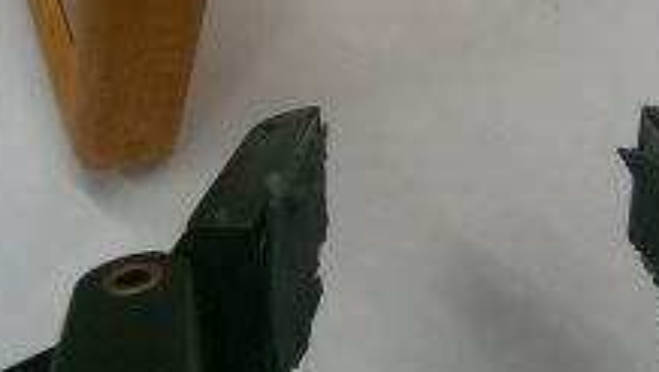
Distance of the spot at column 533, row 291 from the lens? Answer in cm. 13.9cm, roughly.
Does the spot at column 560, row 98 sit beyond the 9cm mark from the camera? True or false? True
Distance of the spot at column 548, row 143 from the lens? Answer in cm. About 15.5cm.
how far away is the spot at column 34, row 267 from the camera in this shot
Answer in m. That's 0.159m.
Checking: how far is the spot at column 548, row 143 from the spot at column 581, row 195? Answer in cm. Best guess: 1.5cm.
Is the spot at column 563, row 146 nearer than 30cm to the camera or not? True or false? True
